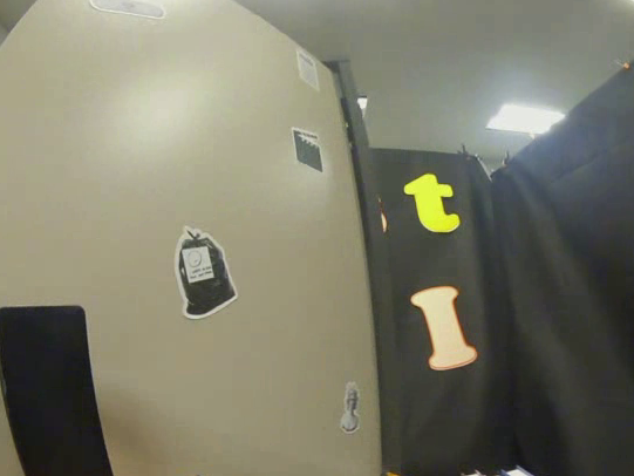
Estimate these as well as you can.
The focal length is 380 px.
1. Judging by depth only, is point (x=409, y=285) nearer to the viewer than point (x=578, y=358)? Reply YES or NO.
NO
2. What's the length of the vector from point (x=447, y=76) to point (x=500, y=462)?
291.3cm
3. Which is farther from the spot the photo was taken from, point (x=394, y=262) or point (x=506, y=89)?
point (x=506, y=89)
4. Point (x=447, y=76) nearer to the lens than point (x=500, y=462)? Reply YES or NO.
NO
